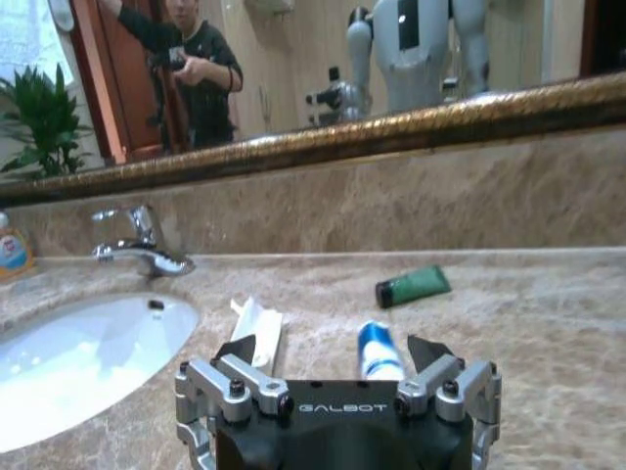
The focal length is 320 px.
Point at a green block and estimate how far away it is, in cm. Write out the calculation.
Pixel: (412, 286)
Endpoints: (376, 296), (445, 277)
Apparent size = sqrt((445 - 376)^2 + (296 - 277)^2) = 72 px
Real size ≈ 9.9 cm
Depth = focal length * real size / apparent size = 320 * 9.9 / 72 = 44.0 cm
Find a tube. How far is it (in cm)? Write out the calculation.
Pixel: (378, 351)
Endpoints: (357, 350), (398, 350)
Apparent size = 398 - 357 = 41 px
Real size ≈ 3.9 cm
Depth = focal length * real size / apparent size = 320 * 3.9 / 41 = 30.4 cm
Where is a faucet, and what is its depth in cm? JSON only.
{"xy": [142, 246], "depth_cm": 62.7}
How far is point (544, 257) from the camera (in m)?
0.46
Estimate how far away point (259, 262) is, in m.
0.63
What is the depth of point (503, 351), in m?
0.32
